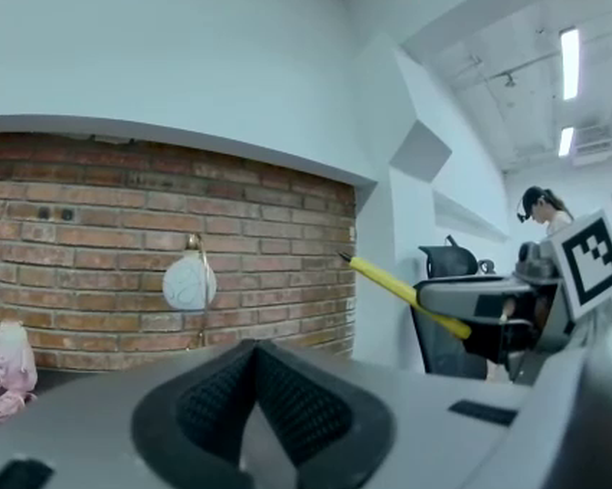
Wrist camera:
Depth reading at the spot at pixel [255, 309] in centimetres? Number only. Answer: 68.9
Which is farther from the spot the photo was taken from, the spot at pixel [444, 222] or the spot at pixel [81, 299]? Answer: spot at pixel [444, 222]
From where this photo was taken, how far away is the spot at pixel [344, 196] in centimetres? Number only. Answer: 97.2
Is the distance from the camera to the spot at pixel [231, 222] greater than the distance to the spot at pixel [127, 252]? Yes or no? Answer: yes
